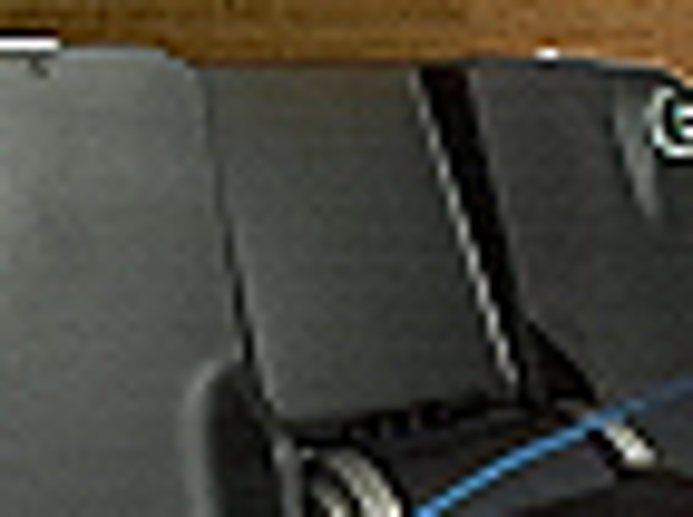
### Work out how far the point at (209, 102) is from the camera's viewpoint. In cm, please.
That's 57.5 centimeters.

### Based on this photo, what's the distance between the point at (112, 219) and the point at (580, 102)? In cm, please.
Estimated: 35.3 centimeters.

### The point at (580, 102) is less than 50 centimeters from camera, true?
no

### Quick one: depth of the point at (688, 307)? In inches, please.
The depth is 25.4 inches.

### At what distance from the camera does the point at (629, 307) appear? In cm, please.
Looks like 61.8 centimeters.

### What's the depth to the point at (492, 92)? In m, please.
0.612 meters.

